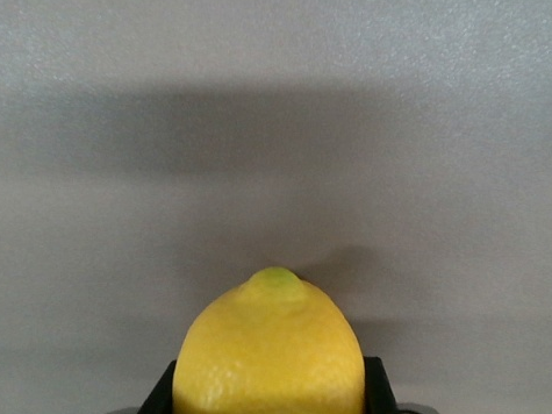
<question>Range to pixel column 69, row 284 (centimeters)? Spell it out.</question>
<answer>nineteen centimetres</answer>
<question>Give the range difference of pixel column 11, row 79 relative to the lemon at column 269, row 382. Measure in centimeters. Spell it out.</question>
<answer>four centimetres</answer>
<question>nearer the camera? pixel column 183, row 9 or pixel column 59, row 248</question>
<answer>pixel column 183, row 9</answer>
